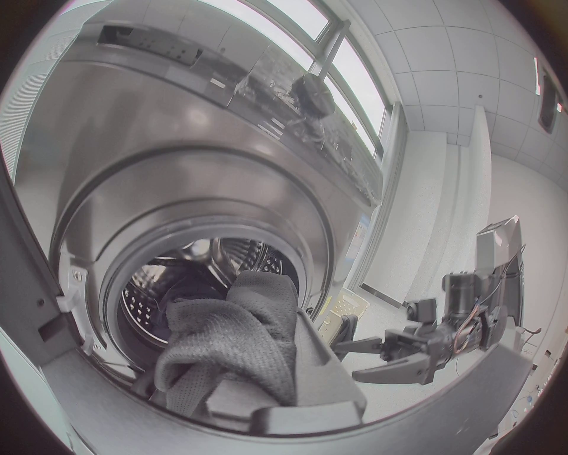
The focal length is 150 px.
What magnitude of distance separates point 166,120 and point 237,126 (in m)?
0.065

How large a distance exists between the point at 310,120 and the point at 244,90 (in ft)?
0.275

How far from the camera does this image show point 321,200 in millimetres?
227

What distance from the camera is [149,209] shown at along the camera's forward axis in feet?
0.369

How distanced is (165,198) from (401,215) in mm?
2454

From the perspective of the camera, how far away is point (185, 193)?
0.422 ft

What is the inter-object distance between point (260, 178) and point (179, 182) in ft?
0.276

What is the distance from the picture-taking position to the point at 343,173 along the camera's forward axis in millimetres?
232

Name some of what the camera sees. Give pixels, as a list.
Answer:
- garment [237, 337]

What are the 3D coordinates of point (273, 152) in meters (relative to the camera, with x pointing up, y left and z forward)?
(0.082, 0.011, 0.159)

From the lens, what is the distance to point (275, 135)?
0.151m

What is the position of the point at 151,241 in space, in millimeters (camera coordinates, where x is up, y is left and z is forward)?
(-14, 122, 116)

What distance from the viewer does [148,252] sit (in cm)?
11.6

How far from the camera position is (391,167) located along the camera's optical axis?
1.693 meters

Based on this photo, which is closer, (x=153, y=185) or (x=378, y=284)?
(x=153, y=185)

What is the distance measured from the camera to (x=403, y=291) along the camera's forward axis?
1676 millimetres

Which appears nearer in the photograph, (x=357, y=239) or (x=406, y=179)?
(x=357, y=239)
